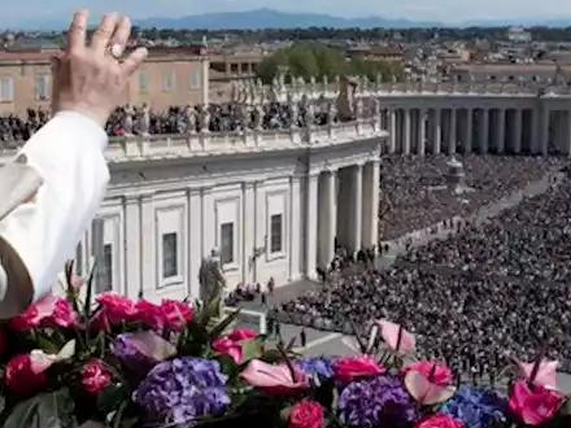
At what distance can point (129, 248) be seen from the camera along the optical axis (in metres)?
30.9

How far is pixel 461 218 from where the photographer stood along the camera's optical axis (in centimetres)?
5312

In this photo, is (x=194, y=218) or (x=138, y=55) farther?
(x=194, y=218)

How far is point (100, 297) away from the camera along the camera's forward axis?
15.5ft

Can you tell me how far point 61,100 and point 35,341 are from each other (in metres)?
2.12

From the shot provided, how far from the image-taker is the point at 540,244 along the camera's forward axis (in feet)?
146

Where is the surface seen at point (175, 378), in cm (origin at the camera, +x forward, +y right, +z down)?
(375, -39, 58)

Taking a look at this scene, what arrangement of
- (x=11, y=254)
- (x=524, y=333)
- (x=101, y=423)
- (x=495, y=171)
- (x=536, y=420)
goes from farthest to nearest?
(x=495, y=171), (x=524, y=333), (x=101, y=423), (x=536, y=420), (x=11, y=254)

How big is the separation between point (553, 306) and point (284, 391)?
30111 mm

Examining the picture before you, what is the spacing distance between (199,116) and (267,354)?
3058 cm

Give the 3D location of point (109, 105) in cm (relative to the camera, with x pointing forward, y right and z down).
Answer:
(249, -42, -26)

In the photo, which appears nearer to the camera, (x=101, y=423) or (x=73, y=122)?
(x=73, y=122)

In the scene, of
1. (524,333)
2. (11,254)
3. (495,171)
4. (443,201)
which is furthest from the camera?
(495,171)

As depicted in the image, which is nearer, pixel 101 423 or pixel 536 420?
pixel 536 420

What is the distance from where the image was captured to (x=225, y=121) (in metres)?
35.5

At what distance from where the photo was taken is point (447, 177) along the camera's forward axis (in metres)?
73.7

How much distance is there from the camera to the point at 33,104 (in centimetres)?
3815

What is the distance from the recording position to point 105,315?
4425mm

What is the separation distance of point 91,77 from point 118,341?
1.82 metres

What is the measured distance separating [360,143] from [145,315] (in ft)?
119

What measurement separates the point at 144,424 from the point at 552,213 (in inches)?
2079

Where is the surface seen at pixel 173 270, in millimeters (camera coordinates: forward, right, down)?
(32813, -3511, 1753)

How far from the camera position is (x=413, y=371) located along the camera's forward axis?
3484 millimetres
